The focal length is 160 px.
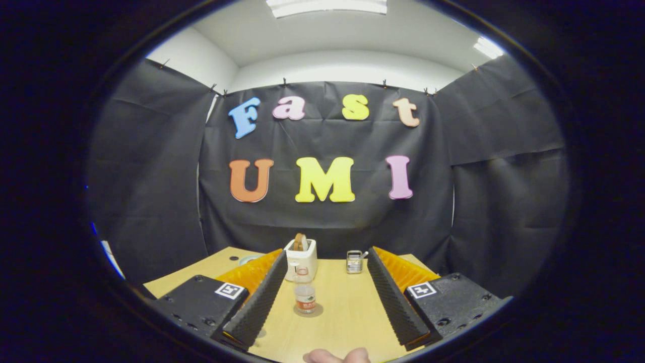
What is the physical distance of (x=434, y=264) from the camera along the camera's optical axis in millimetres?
833

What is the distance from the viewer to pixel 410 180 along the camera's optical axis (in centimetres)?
90.3

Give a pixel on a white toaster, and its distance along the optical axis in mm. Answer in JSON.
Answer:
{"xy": [301, 259], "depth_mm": 557}

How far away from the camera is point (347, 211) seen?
35.46 inches

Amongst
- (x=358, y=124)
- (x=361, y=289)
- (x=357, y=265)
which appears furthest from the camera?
(x=358, y=124)

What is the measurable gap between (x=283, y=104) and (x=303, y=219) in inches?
38.95

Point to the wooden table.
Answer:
(347, 317)

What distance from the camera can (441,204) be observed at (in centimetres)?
86.2

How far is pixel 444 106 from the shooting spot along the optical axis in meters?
0.870

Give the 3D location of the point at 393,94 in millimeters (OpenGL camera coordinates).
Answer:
(531, 859, -1039)

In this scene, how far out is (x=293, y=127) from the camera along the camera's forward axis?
1.047 meters

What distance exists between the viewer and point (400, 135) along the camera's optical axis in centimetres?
96.4

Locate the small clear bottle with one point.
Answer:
(305, 297)

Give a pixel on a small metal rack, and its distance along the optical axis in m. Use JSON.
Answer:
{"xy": [355, 262], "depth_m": 0.644}

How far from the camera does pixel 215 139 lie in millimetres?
1088

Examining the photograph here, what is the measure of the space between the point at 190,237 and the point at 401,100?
1969 mm

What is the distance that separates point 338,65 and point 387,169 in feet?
4.357

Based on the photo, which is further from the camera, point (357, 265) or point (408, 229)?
point (408, 229)

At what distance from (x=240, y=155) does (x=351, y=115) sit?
852 mm

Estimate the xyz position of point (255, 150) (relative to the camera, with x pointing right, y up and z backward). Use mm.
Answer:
(-499, 293, -1046)

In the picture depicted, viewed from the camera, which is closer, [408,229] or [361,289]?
[361,289]
